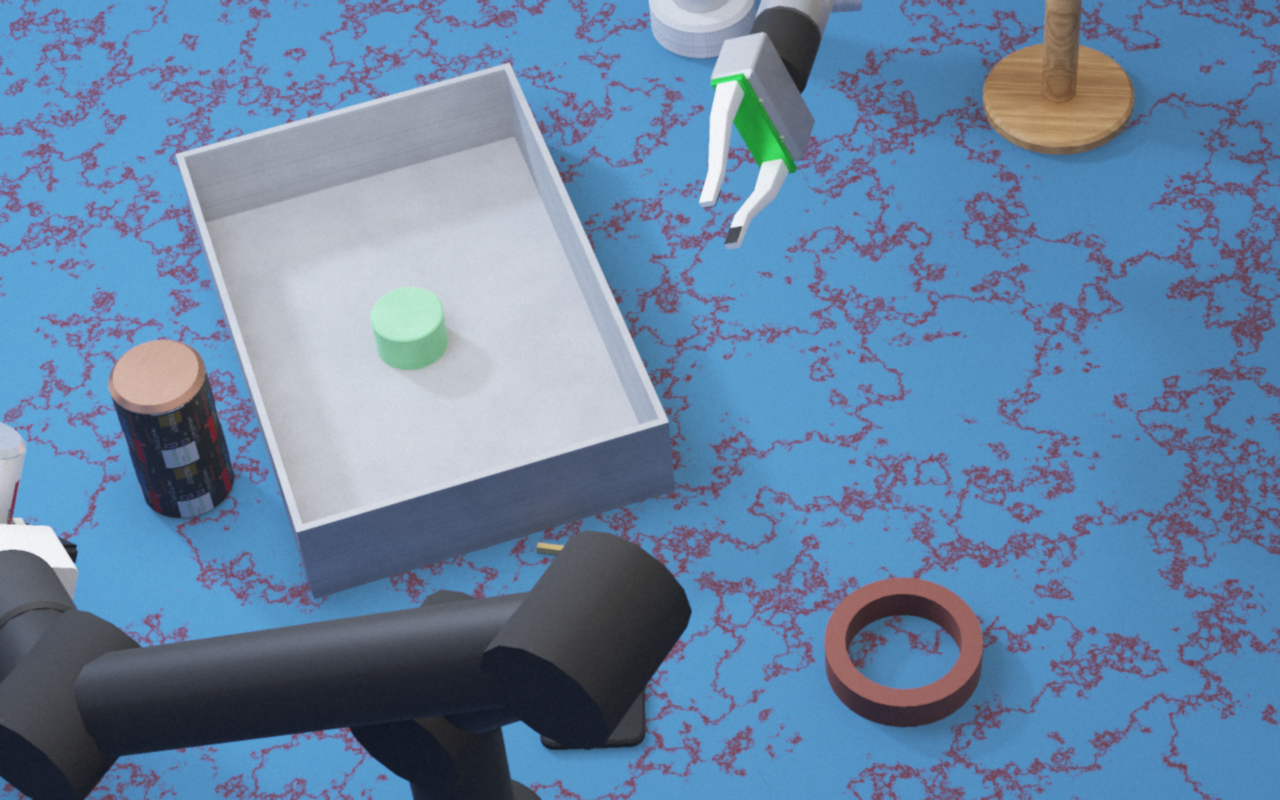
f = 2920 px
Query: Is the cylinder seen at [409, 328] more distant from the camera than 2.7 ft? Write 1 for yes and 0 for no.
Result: 1
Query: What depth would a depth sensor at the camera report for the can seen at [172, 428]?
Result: About 6.4 ft.
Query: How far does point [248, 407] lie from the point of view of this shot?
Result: Depth: 6.9 ft.
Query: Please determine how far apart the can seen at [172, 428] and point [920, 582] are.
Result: approx 1.7 ft
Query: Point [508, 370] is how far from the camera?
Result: Close to 6.9 ft.
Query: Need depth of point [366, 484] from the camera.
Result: That's 6.7 ft.
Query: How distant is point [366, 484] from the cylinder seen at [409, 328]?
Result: About 0.4 ft, straight-line.
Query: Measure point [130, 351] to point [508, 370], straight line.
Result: I'd say 0.9 ft.
